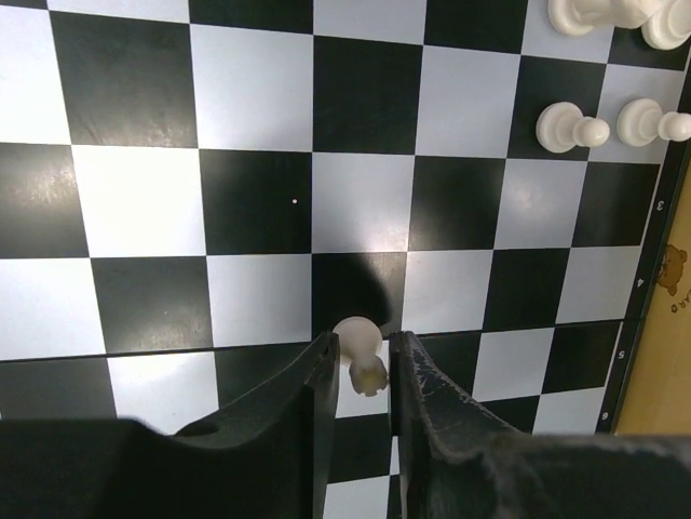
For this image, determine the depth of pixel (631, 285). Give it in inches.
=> 6.8 in.
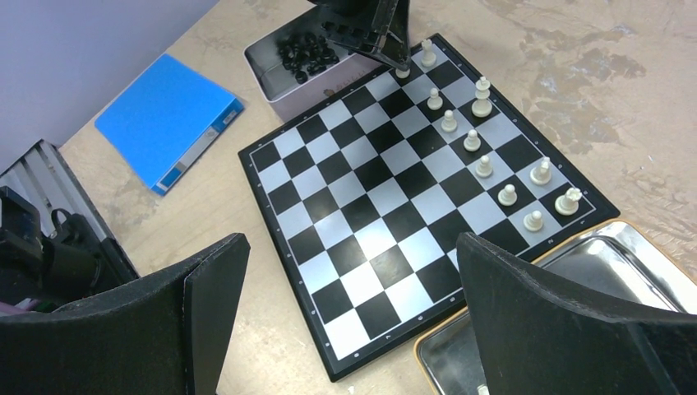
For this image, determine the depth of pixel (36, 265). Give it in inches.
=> 13.3 in.
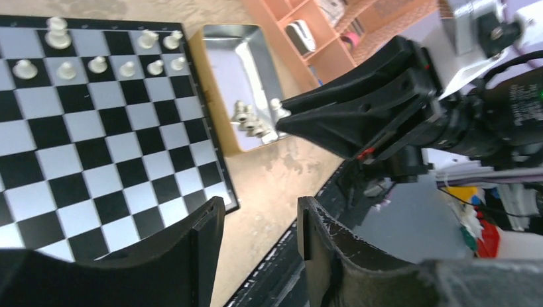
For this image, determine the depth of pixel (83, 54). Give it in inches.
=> 13.0 in.
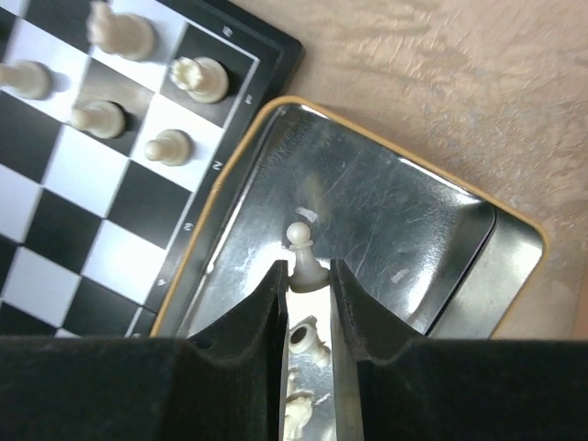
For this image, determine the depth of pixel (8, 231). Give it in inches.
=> 7.6 in.
